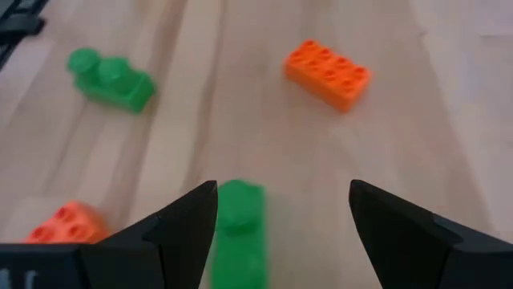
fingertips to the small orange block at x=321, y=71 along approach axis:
11.0 centimetres.
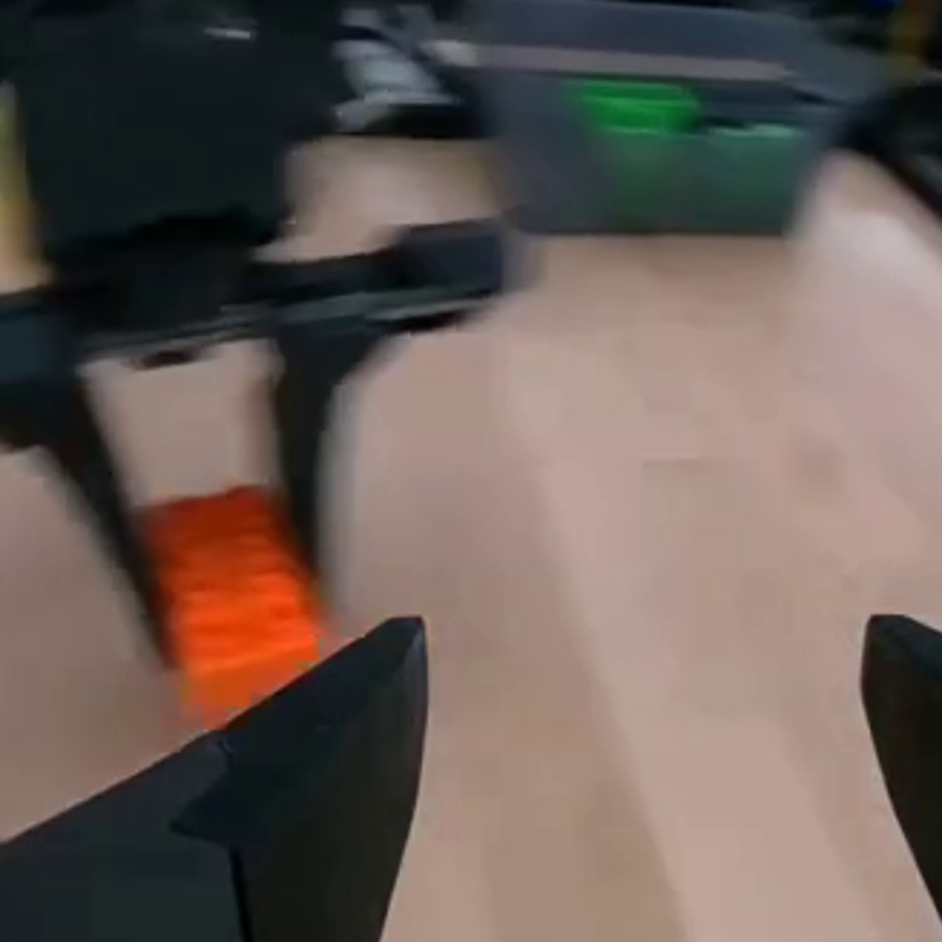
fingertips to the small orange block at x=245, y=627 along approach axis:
10.3 centimetres.
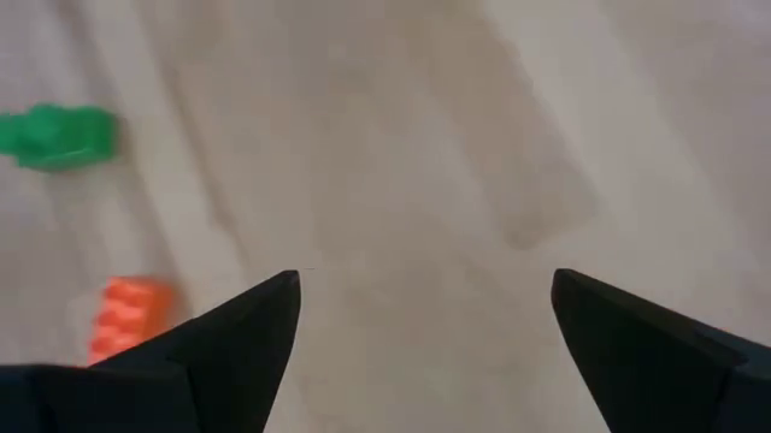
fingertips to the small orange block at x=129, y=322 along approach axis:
9.0 centimetres.
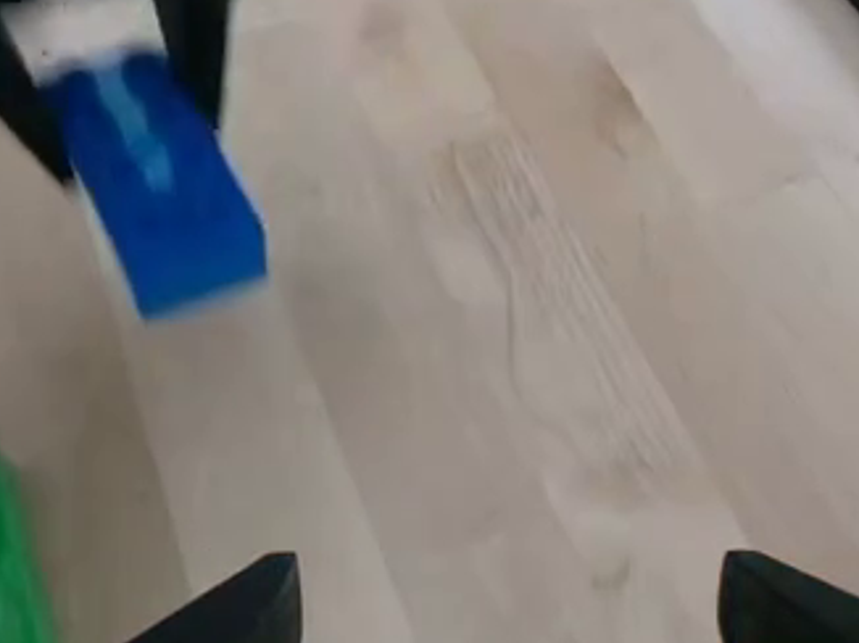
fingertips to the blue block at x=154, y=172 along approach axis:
10.9 centimetres.
